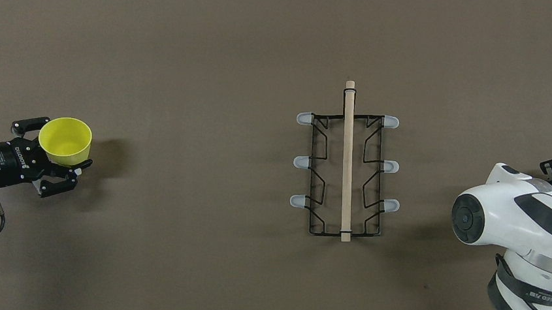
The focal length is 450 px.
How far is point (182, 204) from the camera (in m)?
0.850
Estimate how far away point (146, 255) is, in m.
0.836
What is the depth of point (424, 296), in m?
0.837
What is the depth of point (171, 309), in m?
0.825
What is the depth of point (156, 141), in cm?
85.8
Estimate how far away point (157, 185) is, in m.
0.850
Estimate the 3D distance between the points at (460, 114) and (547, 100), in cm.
17.3
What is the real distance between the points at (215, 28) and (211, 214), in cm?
36.9
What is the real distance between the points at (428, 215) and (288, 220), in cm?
26.6
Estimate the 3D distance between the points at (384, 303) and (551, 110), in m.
0.494
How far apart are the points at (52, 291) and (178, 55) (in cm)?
50.3
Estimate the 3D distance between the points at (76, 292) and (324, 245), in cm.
46.7
